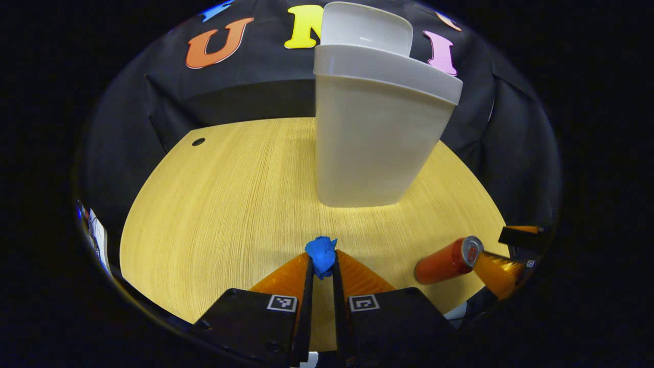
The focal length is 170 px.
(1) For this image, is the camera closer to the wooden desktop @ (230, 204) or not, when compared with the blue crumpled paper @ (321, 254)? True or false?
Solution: False
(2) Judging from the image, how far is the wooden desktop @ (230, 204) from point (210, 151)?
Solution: Approx. 235 millimetres
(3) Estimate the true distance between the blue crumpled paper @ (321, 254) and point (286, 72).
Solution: Approx. 561 millimetres
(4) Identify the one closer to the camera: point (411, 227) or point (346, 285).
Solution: Point (346, 285)
